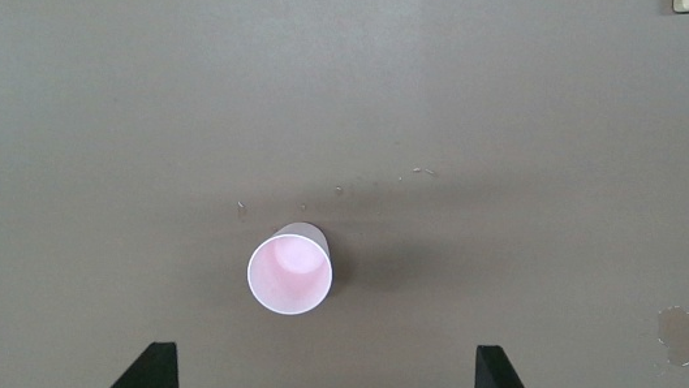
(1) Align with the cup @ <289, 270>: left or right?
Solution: left
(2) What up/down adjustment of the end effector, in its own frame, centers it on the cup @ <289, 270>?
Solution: 81 mm down
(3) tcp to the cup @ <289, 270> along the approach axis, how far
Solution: 365 mm
